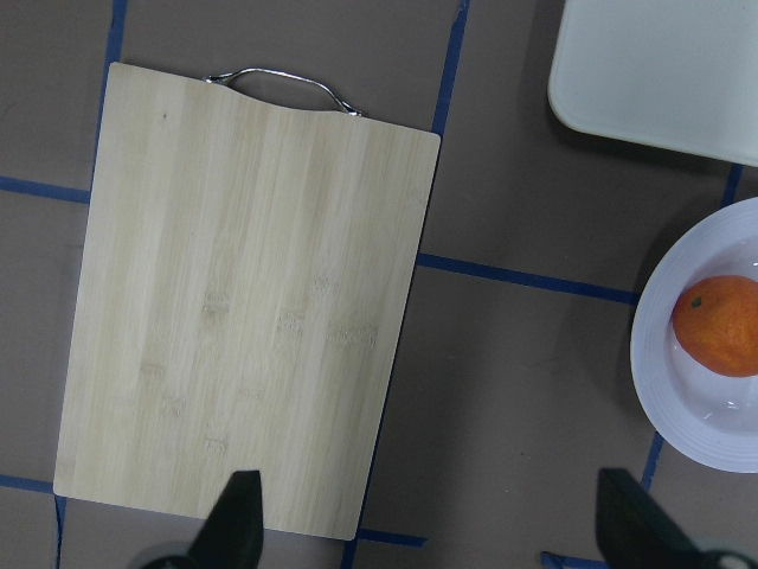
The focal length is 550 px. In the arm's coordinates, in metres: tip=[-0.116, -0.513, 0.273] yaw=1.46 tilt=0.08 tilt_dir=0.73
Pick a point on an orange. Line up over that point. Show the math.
Orange: at (714, 317)
Spot straight below the gripper: (378, 306)
Error right in the image ≈ 0.241 m
Error up in the image ≈ -0.003 m
Image right, in the arm's axes = (cos(yaw), sin(yaw)) = (cos(1.46), sin(1.46)) = (0.111, 0.994)
Image up, in the arm's axes = (-sin(yaw), cos(yaw)) = (-0.994, 0.111)
Move = error right × image right + error up × image up = 0.241 × (0.111, 0.994) + (-0.003) × (-0.994, 0.111) = (0.030, 0.239) m
Goal = tip + move = (-0.116, -0.513) + (0.030, 0.239) = (-0.086, -0.274) m
Distance to move = √(0.030² + 0.239²) = 0.241 m
Lined up before the move (within 0.02 m)? 0.241 ≥ 0.02, so no
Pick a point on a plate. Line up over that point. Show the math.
Plate: at (704, 411)
Spot straight below the gripper: (378, 306)
Error right in the image ≈ 0.263 m
Error up in the image ≈ -0.090 m
Image right, in the arm's axes = (cos(yaw), sin(yaw)) = (cos(1.46), sin(1.46)) = (0.111, 0.994)
Image up, in the arm's axes = (-sin(yaw), cos(yaw)) = (-0.994, 0.111)
Move = error right × image right + error up × image up = 0.263 × (0.111, 0.994) + (-0.090) × (-0.994, 0.111) = (0.119, 0.251) m
Goal = tip + move = (-0.116, -0.513) + (0.119, 0.251) = (0.003, -0.262) m
Distance to move = √(0.119² + 0.251²) = 0.278 m
Lined up before the move (within 0.02 m)? 0.278 ≥ 0.02, so no
